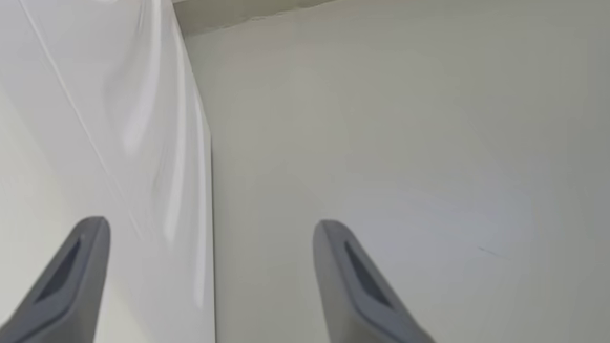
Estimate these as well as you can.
camera-to-point at (607, 5) minus camera-to-point at (144, 288)? Roughly is fine.
=> roughly 52 cm
How far is the point at (373, 62) from where the picture was taken? Roughly is fine.
=> roughly 81 cm
Estimate how far the point at (531, 280) lies from the point at (275, 337) in the physical scene. Roughly is fine.
=> roughly 23 cm
